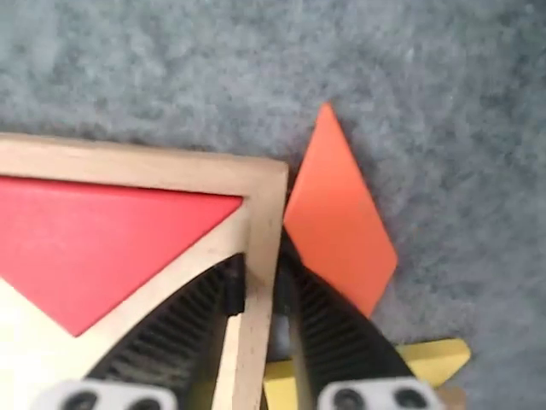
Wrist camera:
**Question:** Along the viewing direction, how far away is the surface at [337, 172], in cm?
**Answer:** approximately 10.9 cm

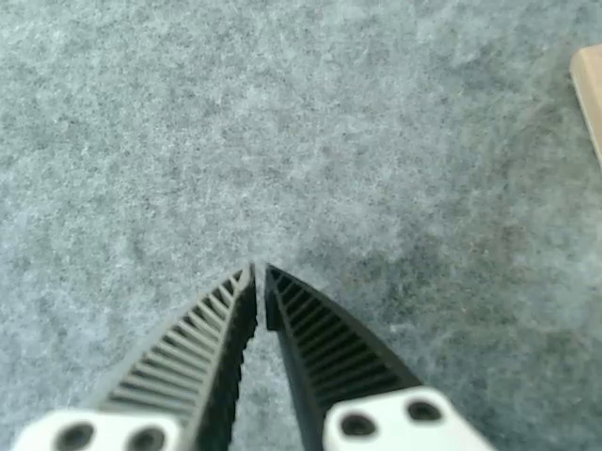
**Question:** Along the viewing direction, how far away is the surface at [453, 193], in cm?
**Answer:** approximately 14.6 cm

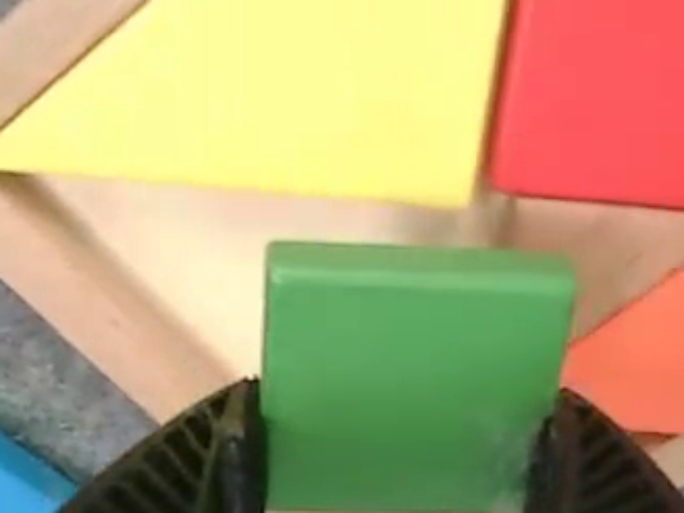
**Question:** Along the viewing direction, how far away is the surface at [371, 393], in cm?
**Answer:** approximately 11.6 cm

